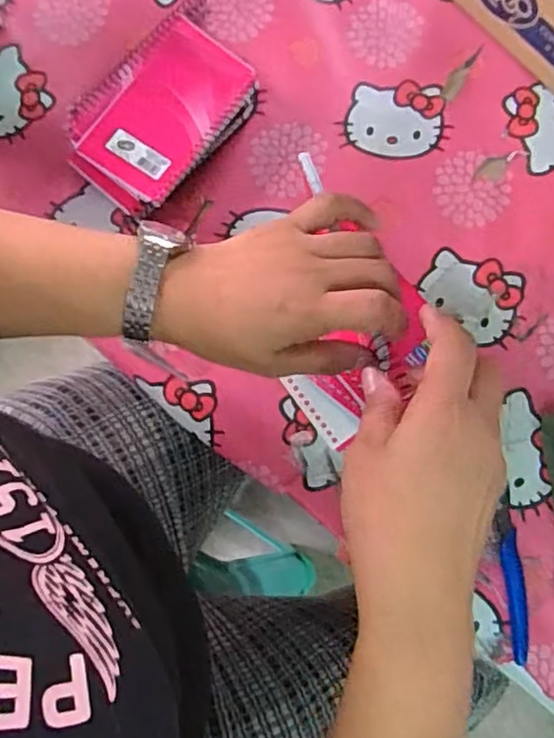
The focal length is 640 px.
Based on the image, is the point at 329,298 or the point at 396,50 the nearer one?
the point at 329,298

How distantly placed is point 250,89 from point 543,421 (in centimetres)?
34.5

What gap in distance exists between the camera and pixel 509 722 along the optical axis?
106.4cm

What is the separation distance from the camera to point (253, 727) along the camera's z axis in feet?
1.421

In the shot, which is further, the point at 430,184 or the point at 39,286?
the point at 430,184

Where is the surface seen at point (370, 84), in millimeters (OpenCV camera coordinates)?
(81, -241, 557)

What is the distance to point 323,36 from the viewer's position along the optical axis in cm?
57.2

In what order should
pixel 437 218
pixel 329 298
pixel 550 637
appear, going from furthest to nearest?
pixel 437 218 > pixel 550 637 > pixel 329 298

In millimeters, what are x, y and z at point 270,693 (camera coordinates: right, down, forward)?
(-5, 237, 449)

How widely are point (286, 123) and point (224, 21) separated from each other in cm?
11.6

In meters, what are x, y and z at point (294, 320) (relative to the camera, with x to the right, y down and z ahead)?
(0.009, -0.025, 0.329)

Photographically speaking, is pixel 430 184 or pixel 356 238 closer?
pixel 356 238

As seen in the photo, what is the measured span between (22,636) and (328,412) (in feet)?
0.823

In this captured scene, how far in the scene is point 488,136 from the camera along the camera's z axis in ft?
1.759

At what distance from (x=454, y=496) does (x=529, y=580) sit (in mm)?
237

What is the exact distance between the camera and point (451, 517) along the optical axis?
0.840ft

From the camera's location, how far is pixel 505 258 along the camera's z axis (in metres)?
0.508

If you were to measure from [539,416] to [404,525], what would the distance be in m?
0.257

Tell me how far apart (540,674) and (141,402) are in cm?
37.0

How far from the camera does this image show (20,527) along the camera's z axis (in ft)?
0.844

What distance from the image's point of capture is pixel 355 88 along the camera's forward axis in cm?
55.5

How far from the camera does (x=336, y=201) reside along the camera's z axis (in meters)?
0.360

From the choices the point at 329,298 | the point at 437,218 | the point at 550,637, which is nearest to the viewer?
the point at 329,298
